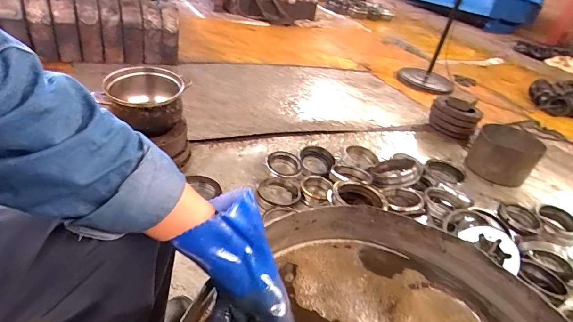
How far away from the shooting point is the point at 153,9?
5.381 feet

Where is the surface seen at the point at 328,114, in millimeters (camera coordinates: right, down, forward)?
(196, -218, 1599)

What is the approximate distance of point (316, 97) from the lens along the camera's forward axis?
170.3 centimetres

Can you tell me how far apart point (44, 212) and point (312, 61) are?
1919 millimetres

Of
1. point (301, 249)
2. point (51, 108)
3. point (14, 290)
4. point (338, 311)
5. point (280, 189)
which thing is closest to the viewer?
point (51, 108)

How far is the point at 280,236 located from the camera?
568 mm

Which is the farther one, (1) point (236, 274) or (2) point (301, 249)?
(2) point (301, 249)

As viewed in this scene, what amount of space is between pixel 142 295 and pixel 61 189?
0.644 ft

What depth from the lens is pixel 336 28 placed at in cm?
271.3

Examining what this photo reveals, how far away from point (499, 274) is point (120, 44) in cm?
168.6

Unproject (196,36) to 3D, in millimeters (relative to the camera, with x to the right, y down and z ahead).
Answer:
(-603, -836, 2300)

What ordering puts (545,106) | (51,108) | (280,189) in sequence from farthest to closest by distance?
(545,106), (280,189), (51,108)

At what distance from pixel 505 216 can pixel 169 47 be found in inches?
62.73

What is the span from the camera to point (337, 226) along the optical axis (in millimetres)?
613

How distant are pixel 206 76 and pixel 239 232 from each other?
1.53 m

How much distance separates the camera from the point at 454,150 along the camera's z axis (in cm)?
144.2

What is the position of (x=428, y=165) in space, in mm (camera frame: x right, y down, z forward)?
(544, 17, 1318)

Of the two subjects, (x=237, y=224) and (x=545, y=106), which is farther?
(x=545, y=106)

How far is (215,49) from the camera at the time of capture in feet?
6.72

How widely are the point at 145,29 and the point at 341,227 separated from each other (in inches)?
58.98

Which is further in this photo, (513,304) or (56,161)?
(513,304)

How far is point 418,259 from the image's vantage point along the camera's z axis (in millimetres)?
613

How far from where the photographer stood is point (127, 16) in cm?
162.5
